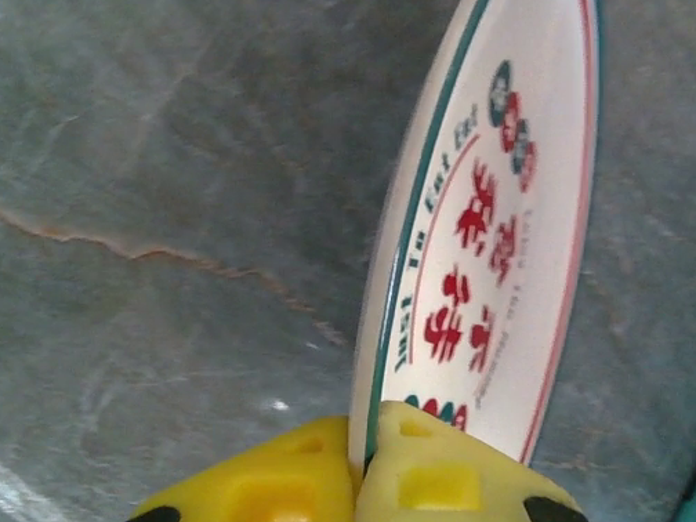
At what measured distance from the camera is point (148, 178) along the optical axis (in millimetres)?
134

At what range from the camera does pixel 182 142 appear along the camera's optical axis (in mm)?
136

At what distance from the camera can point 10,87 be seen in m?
0.116

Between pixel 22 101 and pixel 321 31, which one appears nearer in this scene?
pixel 22 101

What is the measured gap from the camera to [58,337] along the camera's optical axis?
0.134 m

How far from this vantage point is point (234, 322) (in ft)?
0.510

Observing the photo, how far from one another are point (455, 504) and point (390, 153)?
0.115 meters

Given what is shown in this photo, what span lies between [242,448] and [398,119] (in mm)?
111

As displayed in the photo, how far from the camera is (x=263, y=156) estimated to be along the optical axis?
0.147 meters

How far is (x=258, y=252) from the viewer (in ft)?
0.505

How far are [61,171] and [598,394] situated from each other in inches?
9.60

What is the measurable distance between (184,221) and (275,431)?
7.3 centimetres

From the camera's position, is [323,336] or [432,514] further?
[323,336]

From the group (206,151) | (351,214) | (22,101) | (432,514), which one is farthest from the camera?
(351,214)

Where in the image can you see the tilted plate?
(506,223)

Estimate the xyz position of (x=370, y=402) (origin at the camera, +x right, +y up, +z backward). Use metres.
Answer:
(0.003, -0.019, -0.075)

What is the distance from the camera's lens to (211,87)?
136 mm

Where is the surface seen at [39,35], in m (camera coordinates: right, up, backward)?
(-0.067, 0.049, -0.116)
